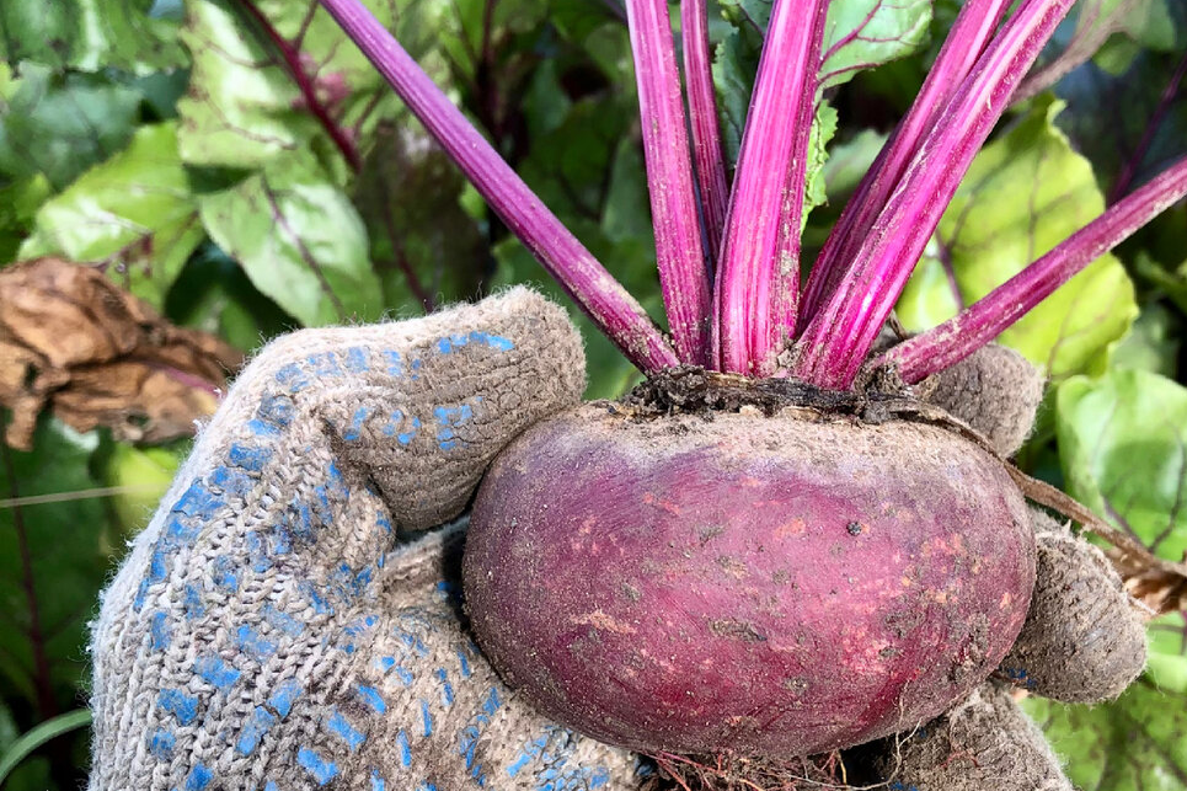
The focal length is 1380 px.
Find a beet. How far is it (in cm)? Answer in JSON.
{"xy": [744, 576], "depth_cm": 21.1}
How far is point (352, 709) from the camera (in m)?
0.213
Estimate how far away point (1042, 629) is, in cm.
24.6
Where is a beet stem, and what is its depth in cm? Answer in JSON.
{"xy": [436, 112], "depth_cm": 25.3}
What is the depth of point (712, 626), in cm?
21.2
